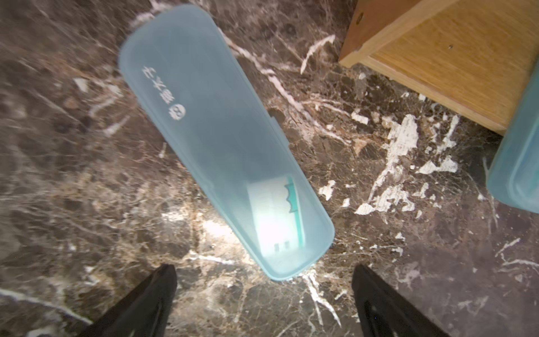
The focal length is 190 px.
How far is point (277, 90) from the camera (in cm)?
16.4
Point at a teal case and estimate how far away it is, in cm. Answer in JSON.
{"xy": [184, 75], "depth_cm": 13.9}
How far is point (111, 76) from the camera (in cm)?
14.4
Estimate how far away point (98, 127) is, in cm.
14.7
